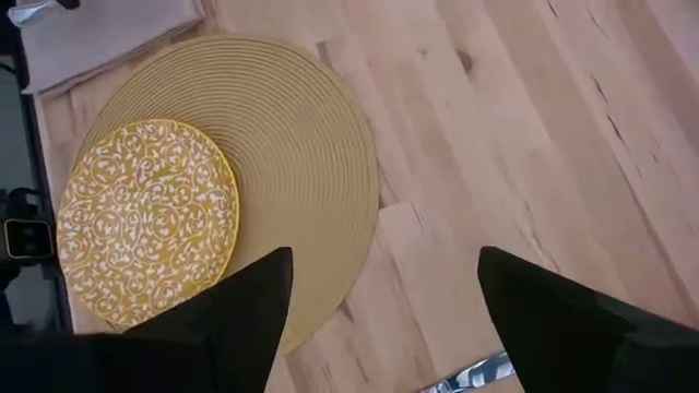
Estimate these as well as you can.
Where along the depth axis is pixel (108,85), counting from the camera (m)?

I'd estimate 0.432 m.

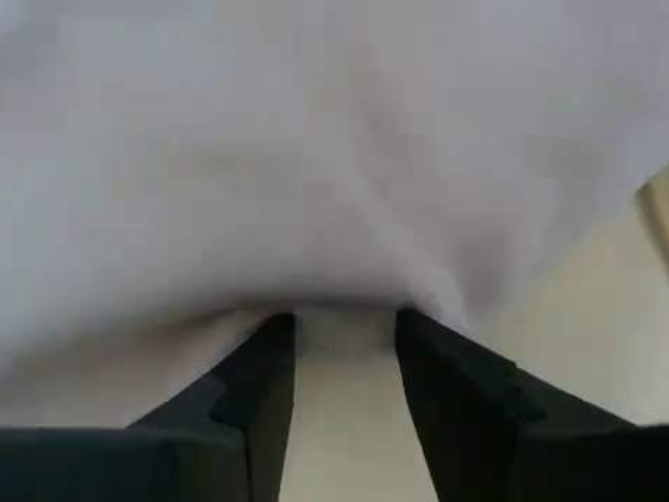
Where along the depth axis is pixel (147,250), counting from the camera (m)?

I'd estimate 0.105 m.

